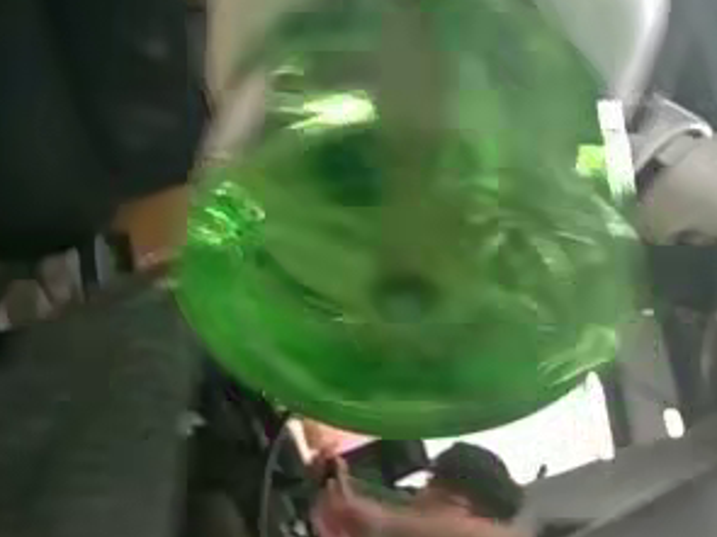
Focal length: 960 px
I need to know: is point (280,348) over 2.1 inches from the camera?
yes

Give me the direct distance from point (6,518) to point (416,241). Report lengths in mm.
It comes to 44 millimetres.

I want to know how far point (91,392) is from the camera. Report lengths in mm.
82 millimetres or so.

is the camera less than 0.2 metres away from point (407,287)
yes

